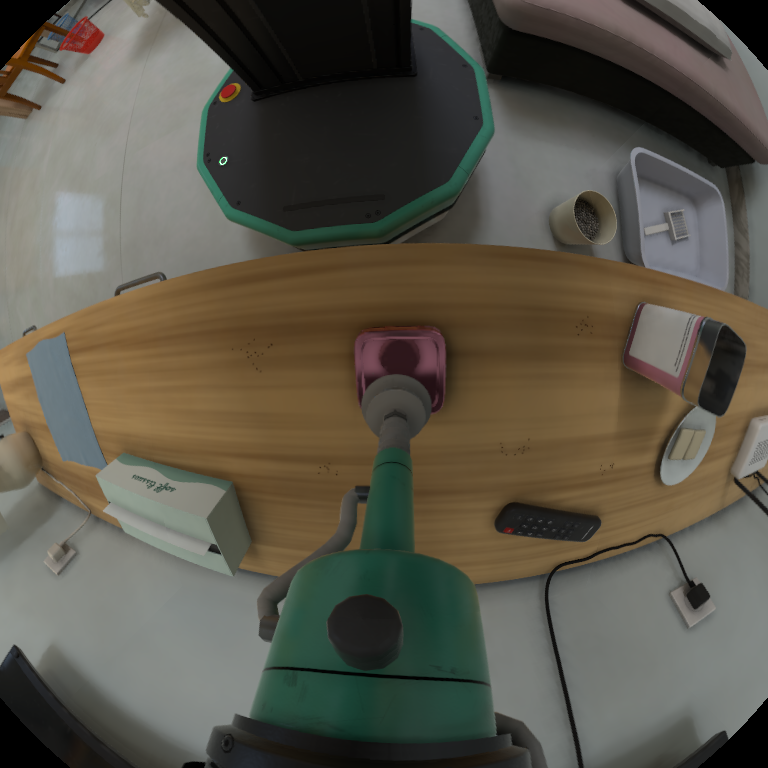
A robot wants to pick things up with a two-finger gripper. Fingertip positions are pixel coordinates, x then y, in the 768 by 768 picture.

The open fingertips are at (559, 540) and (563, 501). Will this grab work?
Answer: Yes

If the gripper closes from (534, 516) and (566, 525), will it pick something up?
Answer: No

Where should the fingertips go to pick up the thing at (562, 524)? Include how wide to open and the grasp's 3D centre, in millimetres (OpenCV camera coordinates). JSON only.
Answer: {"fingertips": [[524, 541], [568, 496]], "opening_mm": 87, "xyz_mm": [209, 176, 318]}

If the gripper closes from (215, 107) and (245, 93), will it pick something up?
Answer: No

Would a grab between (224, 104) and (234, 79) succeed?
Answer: Yes

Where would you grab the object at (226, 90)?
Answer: [[215, 100], [244, 85]]

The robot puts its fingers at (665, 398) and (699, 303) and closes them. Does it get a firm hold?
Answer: Yes

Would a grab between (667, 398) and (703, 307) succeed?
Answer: Yes

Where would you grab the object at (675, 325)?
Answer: [[675, 403], [706, 310]]

